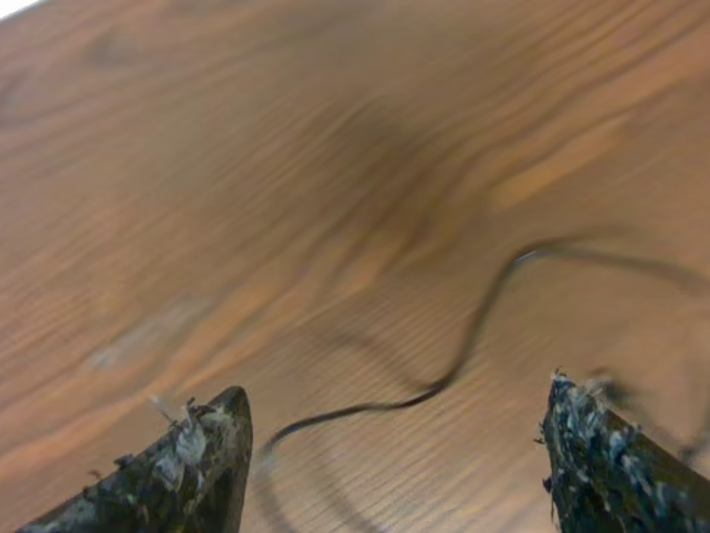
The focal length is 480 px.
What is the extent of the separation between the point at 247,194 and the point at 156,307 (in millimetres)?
95

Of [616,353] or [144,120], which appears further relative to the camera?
[144,120]

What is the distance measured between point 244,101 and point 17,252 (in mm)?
190

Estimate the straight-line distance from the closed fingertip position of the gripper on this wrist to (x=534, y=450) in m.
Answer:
0.205

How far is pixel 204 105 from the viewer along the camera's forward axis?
36.0 cm

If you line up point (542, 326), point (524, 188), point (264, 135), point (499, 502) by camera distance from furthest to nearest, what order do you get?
point (264, 135) → point (524, 188) → point (542, 326) → point (499, 502)

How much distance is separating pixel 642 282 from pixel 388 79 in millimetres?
218

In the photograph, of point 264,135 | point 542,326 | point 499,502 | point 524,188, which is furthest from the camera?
point 264,135

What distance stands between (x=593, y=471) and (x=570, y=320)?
22.9 cm

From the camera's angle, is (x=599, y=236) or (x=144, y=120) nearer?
(x=599, y=236)

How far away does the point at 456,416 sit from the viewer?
0.274 metres

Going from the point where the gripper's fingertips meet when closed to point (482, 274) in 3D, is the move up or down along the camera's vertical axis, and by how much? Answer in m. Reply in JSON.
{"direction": "up", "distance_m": 0.029}

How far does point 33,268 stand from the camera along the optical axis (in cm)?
34.3

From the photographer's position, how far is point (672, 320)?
0.270 metres

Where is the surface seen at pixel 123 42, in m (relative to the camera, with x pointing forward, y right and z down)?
(0.388, -0.181, -0.177)

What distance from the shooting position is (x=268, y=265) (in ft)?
1.042

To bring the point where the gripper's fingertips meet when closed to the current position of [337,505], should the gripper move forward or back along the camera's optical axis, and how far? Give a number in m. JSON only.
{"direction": "forward", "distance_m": 0.177}

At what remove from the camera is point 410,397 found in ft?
0.922

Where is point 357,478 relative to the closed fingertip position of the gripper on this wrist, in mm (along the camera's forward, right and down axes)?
(179, -5, 86)

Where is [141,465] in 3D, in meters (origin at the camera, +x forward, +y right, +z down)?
(0.067, -0.029, 0.027)

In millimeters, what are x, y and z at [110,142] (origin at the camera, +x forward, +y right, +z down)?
(363, -178, -91)

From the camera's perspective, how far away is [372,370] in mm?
289

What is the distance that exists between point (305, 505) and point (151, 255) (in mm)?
188

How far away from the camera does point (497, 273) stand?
0.293 meters

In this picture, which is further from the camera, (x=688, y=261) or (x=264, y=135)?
(x=264, y=135)

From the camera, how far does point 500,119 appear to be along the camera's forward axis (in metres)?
0.322

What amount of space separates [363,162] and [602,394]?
20.8cm
